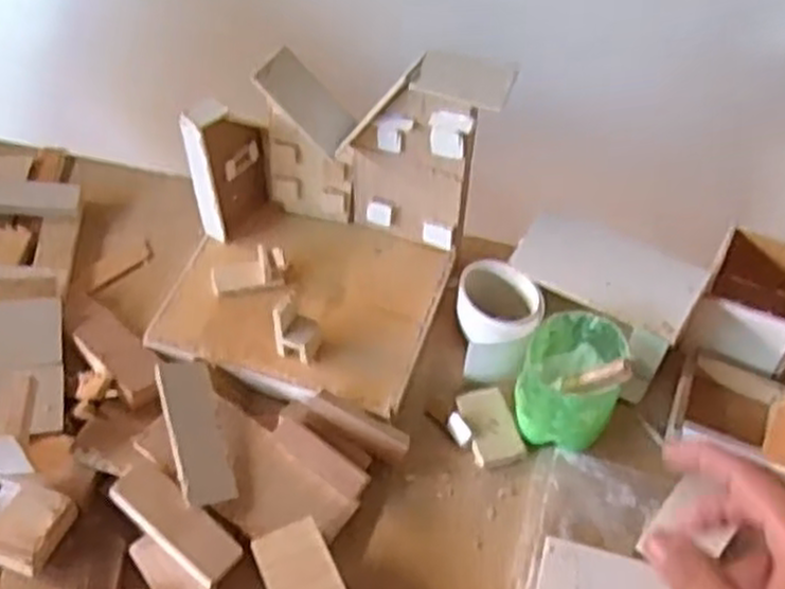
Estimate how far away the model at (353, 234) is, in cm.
53.5
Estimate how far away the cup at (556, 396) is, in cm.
50.7
